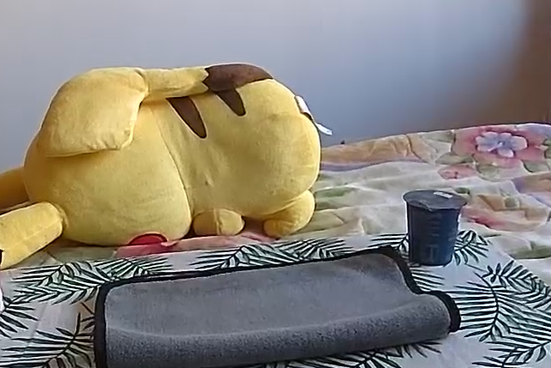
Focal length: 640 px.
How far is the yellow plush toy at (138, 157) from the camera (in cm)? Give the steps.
Real span: about 20.9 cm
Opposite edges: (129, 68), (146, 234)
Span in the image = sqrt((146 - 129)^2 + (234 - 68)^2) = 167 px
Distance from the camera = focal length * real span / span in the image = 640 * 20.9 / 167 = 80.1 cm
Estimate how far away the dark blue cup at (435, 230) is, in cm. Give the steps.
Real span: about 7.8 cm
Opposite edges: (435, 190), (435, 265)
Span in the image = 265 - 190 = 75 px
Distance from the camera = focal length * real span / span in the image = 640 * 7.8 / 75 = 66.6 cm
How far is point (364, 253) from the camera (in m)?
0.636
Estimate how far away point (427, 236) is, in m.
0.622
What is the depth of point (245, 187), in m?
0.787
